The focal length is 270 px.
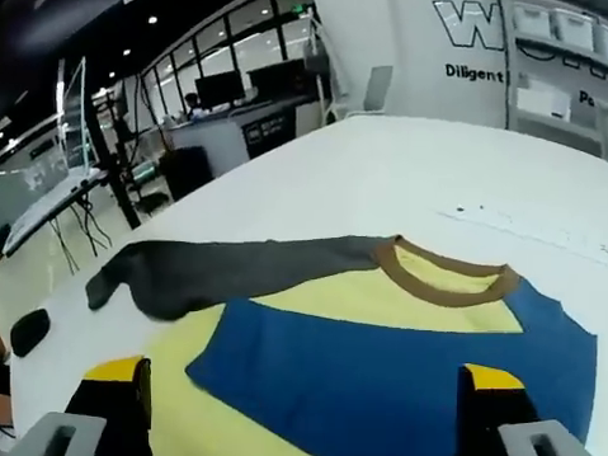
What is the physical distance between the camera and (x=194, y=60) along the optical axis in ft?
13.033

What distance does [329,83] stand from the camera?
2.197 meters

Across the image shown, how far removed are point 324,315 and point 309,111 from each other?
235.0 cm

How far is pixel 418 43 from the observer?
1.792 m

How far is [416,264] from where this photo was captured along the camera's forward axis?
231mm

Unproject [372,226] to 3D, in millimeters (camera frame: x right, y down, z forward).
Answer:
(80, -2, 304)

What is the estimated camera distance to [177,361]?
18.5 cm

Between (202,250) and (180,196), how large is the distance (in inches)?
97.17

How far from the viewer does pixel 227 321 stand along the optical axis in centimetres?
21.1

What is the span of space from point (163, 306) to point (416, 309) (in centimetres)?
24.1

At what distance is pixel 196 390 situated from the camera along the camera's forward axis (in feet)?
0.526

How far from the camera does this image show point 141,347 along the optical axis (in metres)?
0.203

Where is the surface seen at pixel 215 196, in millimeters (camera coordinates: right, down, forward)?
(-166, -61, 483)

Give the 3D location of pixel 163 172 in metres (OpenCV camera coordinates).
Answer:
(-1.431, -0.588, 2.429)

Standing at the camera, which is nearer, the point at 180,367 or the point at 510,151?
the point at 180,367

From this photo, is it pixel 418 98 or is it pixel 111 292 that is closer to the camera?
pixel 111 292

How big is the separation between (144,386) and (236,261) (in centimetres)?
21.3

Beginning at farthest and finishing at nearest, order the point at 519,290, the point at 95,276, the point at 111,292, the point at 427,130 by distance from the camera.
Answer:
the point at 427,130
the point at 95,276
the point at 111,292
the point at 519,290

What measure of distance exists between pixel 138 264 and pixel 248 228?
0.160 m

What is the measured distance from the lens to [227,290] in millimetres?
247

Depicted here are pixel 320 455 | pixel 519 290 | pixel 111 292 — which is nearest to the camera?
pixel 320 455

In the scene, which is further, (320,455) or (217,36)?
(217,36)

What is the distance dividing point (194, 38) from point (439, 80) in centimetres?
418.7
